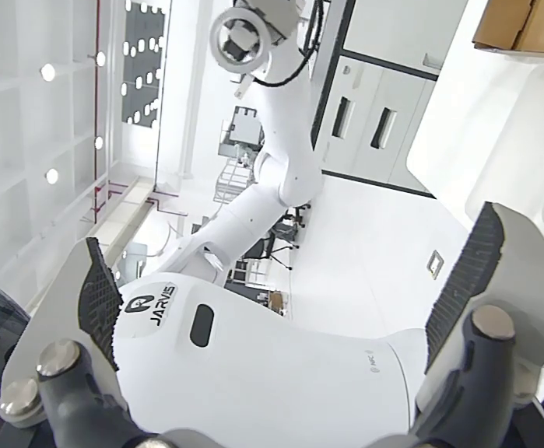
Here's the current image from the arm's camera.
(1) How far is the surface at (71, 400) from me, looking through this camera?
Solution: Around 71 mm
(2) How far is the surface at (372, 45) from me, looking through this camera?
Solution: Around 998 mm
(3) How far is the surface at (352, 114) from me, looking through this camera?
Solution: Around 1073 mm
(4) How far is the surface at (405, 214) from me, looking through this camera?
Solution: Around 2680 mm
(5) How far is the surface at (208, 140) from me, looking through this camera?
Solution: Around 6336 mm
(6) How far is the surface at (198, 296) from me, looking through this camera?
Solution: Around 478 mm
